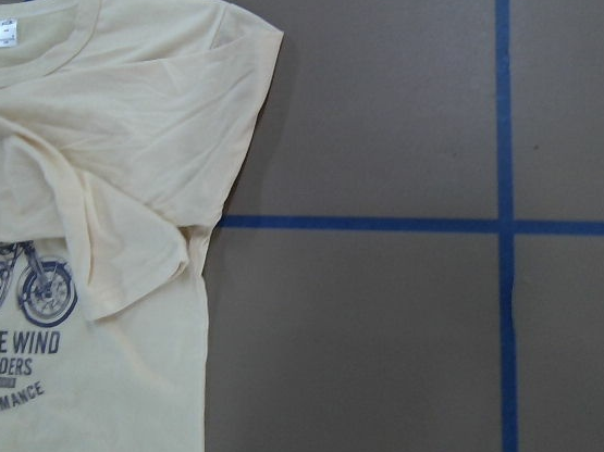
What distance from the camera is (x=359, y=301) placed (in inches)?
13.82

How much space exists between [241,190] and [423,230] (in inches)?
5.43

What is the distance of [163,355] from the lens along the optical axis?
0.37 m

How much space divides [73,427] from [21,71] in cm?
29.7

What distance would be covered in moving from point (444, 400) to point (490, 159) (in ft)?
0.55

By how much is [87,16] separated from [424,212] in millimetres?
328

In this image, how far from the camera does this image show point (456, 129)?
0.36 meters

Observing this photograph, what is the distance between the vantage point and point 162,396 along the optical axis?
1.194 ft

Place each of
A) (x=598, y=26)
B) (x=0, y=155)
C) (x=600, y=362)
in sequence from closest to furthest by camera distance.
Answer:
(x=600, y=362), (x=598, y=26), (x=0, y=155)

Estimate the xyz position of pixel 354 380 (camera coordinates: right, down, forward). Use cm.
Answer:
(3.6, 10.6, 34.3)

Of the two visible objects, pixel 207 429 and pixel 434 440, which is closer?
pixel 434 440

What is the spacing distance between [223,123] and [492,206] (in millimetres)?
208

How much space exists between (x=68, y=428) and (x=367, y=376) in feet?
0.73

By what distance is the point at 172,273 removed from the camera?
14.88 inches

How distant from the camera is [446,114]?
0.36 metres

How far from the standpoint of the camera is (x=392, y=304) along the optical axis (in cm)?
34.7

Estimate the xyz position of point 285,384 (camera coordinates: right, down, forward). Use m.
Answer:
(-0.011, 0.110, 0.351)

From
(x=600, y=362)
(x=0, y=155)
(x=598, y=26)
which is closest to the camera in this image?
(x=600, y=362)

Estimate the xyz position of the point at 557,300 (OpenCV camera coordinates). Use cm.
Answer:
(16.8, 4.9, 32.9)

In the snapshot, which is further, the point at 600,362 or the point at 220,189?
the point at 220,189

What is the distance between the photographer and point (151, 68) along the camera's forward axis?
1.348 feet

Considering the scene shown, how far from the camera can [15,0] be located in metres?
0.45

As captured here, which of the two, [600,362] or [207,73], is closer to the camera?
[600,362]
